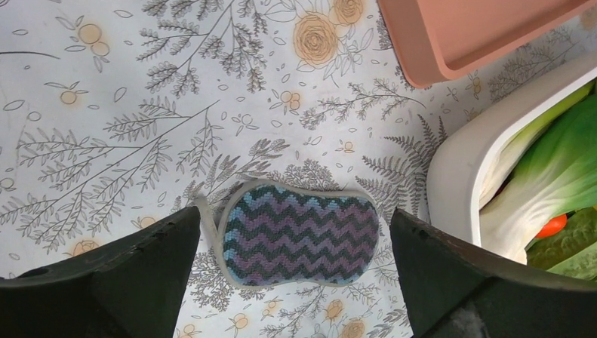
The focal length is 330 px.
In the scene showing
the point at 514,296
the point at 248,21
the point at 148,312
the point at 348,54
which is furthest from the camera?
the point at 348,54

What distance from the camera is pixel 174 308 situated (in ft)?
0.394

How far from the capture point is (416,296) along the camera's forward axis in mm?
114

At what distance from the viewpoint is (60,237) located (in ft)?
0.708

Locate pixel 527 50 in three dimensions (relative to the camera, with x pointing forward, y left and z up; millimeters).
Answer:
(360, -255, 131)

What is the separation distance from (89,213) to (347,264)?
208mm

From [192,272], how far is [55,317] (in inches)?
8.07

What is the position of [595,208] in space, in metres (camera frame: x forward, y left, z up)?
(0.378, -0.349, -0.047)

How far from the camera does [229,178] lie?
0.834 ft

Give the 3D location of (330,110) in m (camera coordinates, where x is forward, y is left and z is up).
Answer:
(0.278, -0.028, 0.050)

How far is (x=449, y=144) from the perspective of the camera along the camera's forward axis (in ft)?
1.008

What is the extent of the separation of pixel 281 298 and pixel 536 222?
0.799 feet

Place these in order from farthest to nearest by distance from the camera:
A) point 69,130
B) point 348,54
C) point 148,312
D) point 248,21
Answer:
1. point 348,54
2. point 248,21
3. point 69,130
4. point 148,312

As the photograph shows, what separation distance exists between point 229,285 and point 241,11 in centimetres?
21.5

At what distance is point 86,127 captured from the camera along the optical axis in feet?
0.694

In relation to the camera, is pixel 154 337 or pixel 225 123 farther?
pixel 225 123

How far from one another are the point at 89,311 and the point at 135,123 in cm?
17.6

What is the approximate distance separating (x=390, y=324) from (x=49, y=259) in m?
0.320

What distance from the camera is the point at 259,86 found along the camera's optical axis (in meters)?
0.251

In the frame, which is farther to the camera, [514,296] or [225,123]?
[225,123]

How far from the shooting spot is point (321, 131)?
0.913 feet

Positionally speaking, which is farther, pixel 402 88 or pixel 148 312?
pixel 402 88

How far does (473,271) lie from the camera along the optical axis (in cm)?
7.8
